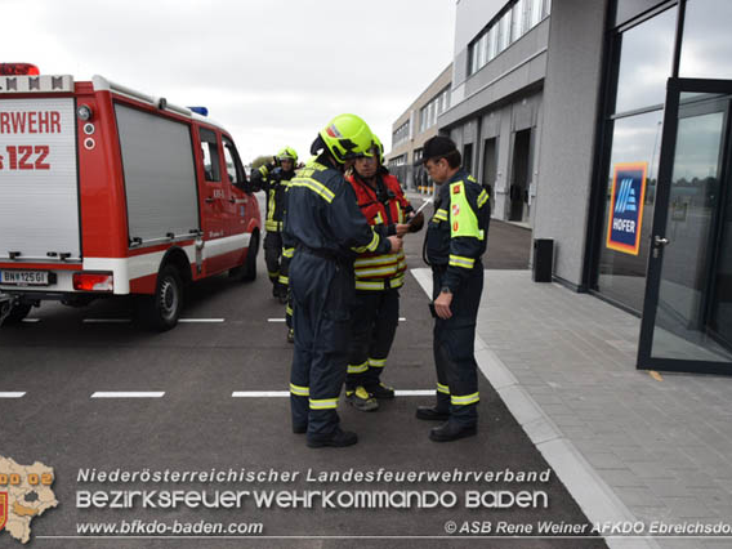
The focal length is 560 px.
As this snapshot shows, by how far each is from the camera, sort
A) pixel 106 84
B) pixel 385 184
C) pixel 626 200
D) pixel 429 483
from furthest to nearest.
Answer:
1. pixel 626 200
2. pixel 106 84
3. pixel 385 184
4. pixel 429 483

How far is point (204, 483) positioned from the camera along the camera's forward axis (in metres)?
3.27

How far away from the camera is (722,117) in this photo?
5289 mm

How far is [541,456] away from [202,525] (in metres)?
2.12

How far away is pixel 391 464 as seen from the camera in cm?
354

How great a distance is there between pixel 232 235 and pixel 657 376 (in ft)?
19.9

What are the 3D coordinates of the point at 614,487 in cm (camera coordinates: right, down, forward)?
(141, 121, 321)

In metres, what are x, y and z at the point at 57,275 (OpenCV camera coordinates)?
(-3.10, 0.01, 5.58)

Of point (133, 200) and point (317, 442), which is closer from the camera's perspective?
point (317, 442)

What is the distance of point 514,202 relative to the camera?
23.9 metres

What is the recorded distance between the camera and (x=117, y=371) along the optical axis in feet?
17.0

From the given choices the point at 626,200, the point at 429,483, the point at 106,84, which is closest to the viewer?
the point at 429,483

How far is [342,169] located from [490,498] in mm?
2230

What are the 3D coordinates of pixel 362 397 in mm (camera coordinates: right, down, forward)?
(-27, 981, 4473)

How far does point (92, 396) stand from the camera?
4.58 m

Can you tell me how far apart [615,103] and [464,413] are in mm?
6183

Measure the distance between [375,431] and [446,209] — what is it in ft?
5.43

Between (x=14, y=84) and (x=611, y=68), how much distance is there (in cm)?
755

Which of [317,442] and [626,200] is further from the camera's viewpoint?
[626,200]

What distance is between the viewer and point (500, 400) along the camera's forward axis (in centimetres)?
459

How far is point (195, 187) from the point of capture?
23.6 feet

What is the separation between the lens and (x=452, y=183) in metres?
3.66

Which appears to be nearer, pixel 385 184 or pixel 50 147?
pixel 385 184
